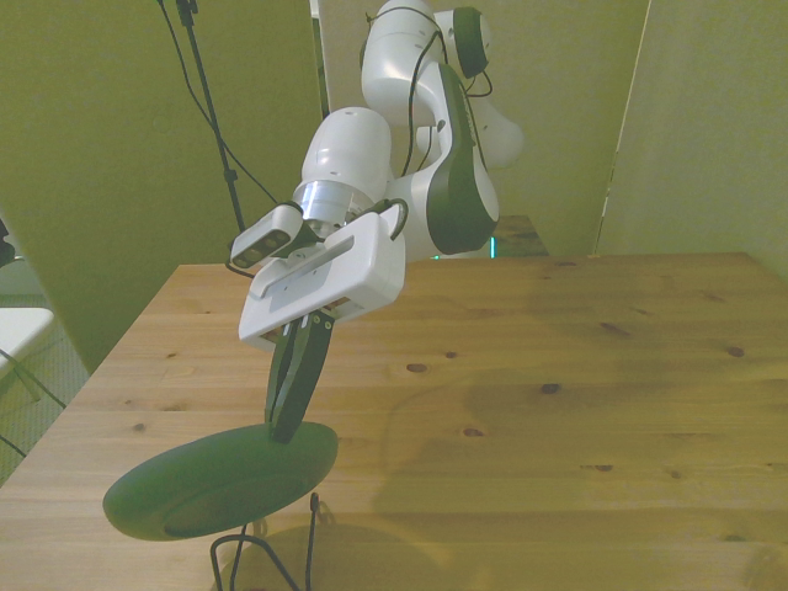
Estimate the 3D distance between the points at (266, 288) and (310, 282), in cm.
9.2
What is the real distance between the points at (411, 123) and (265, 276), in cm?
29.9
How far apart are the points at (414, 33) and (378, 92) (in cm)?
8.9
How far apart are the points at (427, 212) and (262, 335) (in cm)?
20.4
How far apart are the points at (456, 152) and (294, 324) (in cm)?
26.2
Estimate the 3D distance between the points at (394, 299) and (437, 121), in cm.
28.7
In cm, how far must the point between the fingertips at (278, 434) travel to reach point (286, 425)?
1.1
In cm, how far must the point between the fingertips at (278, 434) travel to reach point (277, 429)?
1.1
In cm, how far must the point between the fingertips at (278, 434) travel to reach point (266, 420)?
1.4
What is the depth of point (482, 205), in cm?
48.7
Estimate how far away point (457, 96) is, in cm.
55.5
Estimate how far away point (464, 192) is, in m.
0.477
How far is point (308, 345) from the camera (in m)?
0.376
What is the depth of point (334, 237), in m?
0.402
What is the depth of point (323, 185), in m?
0.427
